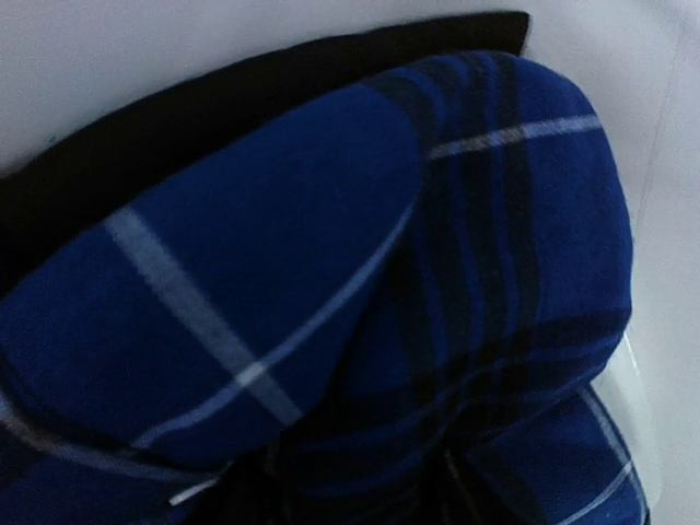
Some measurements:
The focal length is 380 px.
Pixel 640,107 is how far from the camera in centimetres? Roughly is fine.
That's 16 cm.
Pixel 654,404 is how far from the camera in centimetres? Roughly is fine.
That's 15 cm.
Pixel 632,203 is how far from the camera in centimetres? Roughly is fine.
That's 16 cm.
